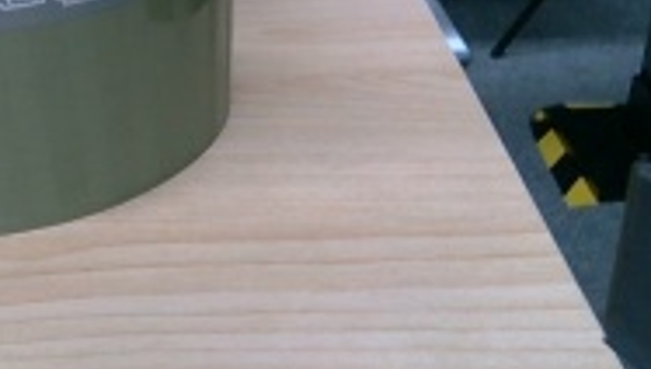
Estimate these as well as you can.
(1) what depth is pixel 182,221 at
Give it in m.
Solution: 0.228 m or so.
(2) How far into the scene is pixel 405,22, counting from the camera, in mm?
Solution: That's 361 mm.
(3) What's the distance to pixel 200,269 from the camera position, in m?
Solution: The camera is 0.210 m from pixel 200,269.
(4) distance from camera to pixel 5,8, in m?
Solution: It's 0.178 m away.
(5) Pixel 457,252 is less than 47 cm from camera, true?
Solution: yes
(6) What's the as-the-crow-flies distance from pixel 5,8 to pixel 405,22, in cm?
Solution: Best guess: 21.8 cm.
